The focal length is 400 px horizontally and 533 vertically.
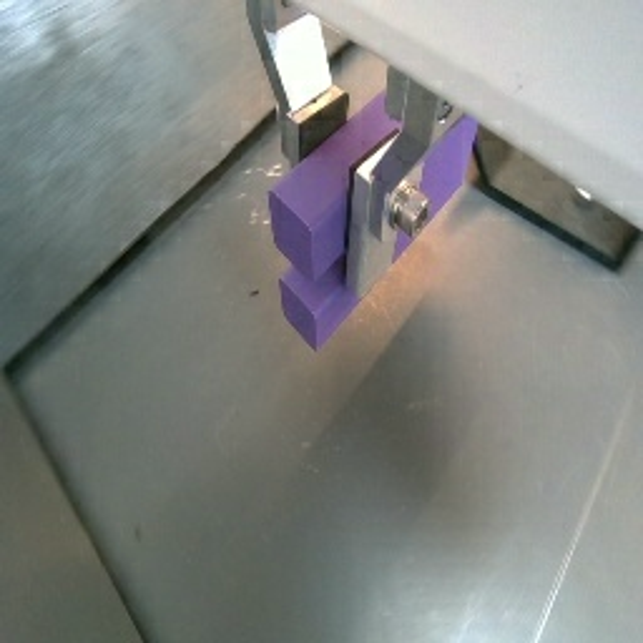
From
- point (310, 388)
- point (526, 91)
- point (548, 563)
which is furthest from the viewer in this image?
point (310, 388)

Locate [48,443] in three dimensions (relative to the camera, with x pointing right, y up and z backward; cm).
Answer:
(-13.4, -4.5, -19.8)

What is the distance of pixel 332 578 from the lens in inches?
6.31

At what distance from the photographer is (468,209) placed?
9.39 inches

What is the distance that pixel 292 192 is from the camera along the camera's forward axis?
0.124 m

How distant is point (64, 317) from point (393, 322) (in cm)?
18.9

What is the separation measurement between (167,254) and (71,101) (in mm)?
83

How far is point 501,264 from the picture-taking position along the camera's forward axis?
0.219 metres

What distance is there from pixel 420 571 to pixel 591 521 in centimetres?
7.3

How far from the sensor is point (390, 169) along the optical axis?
10.8 cm

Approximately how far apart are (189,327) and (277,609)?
0.390 feet

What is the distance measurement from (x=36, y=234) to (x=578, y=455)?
0.942ft

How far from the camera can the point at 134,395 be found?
20.5cm

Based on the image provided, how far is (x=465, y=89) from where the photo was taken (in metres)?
0.066

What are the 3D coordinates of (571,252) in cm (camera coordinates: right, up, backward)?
(14.4, 3.0, -21.8)

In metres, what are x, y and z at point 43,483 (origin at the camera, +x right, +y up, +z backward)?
(-0.121, -0.054, -0.175)

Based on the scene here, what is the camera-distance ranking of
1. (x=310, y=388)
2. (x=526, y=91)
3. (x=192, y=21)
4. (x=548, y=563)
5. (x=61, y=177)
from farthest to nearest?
(x=192, y=21) > (x=61, y=177) > (x=310, y=388) > (x=548, y=563) > (x=526, y=91)

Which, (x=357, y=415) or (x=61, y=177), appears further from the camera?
(x=61, y=177)

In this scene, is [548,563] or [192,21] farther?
[192,21]

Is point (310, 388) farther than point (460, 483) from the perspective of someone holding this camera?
Yes

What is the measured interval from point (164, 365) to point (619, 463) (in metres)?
0.219

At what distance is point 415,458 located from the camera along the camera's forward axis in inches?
7.01

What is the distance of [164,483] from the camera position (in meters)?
0.184
